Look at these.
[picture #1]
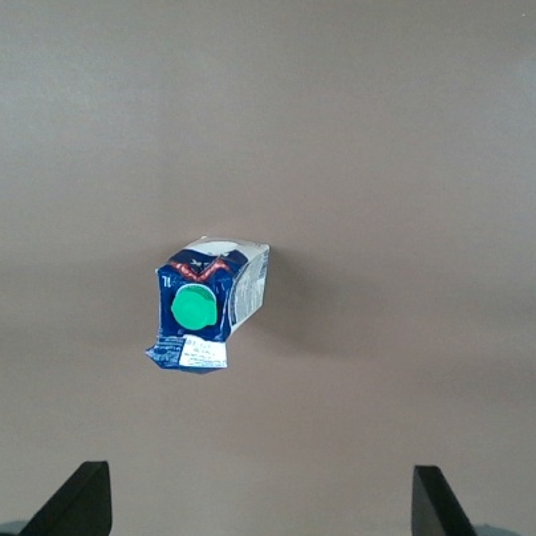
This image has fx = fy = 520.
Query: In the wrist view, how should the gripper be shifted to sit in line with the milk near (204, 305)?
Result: 5.7 cm left / 2.4 cm up.
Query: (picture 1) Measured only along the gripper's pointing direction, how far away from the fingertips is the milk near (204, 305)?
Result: 21.6 cm.
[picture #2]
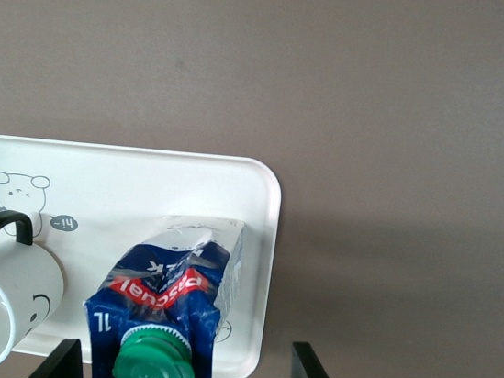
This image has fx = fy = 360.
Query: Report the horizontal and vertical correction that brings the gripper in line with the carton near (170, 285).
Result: 1.1 cm left / 2.4 cm up.
